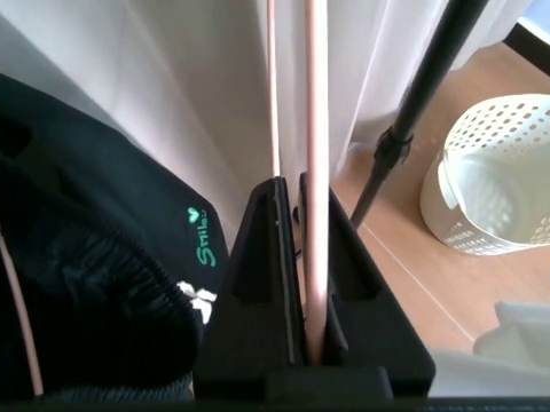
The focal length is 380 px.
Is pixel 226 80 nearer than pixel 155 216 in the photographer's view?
No

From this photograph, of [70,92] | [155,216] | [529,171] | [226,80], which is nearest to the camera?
[70,92]

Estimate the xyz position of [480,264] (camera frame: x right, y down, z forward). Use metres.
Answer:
(0.616, 0.177, 1.136)

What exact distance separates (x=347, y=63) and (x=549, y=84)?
1.02 m

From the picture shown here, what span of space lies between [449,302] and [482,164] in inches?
17.50

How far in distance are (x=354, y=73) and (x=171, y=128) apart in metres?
0.40

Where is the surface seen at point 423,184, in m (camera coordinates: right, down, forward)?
(0.451, -0.066, 1.153)

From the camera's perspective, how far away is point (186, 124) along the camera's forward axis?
576mm

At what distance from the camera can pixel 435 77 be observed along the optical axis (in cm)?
27.2

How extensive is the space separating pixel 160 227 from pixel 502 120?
99.6 centimetres

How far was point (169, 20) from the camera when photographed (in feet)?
1.35

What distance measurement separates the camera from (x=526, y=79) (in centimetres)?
131.8

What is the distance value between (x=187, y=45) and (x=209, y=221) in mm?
246

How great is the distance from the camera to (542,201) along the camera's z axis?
3.496 feet

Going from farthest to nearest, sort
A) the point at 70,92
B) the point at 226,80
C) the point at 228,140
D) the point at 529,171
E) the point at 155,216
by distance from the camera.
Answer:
the point at 529,171 > the point at 228,140 > the point at 226,80 > the point at 155,216 > the point at 70,92

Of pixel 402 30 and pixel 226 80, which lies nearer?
pixel 226 80

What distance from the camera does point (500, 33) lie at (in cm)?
127.4

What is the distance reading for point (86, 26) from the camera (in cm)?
32.6

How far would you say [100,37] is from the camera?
1.130 ft

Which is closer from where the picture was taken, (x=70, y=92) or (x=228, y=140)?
(x=70, y=92)

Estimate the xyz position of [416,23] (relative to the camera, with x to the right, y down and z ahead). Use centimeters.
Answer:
(28.4, -36.8, 75.6)

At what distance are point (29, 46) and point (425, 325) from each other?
1.13 meters

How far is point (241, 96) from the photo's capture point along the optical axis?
0.58 m
